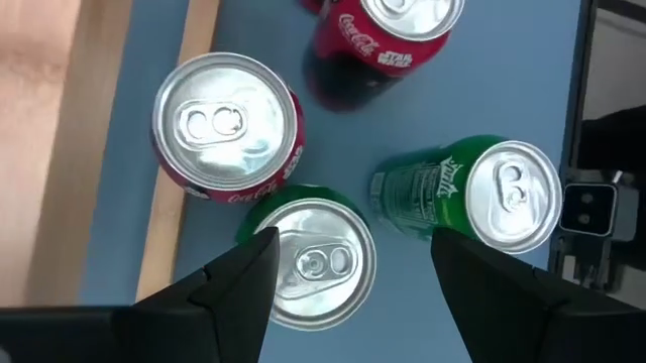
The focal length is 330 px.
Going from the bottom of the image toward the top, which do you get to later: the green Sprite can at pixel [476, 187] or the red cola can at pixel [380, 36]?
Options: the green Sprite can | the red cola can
the red cola can
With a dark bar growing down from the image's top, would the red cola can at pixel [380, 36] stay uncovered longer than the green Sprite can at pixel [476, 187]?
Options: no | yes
no
